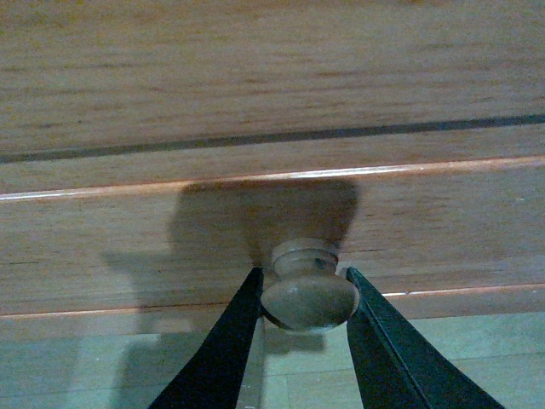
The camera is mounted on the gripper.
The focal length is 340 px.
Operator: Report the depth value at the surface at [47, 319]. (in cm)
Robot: 13 centimeters.
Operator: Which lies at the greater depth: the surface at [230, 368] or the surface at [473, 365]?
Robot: The surface at [473, 365].
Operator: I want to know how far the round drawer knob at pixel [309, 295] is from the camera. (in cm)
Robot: 8 centimeters.
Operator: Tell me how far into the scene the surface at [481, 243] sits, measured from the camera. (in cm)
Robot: 9 centimeters.
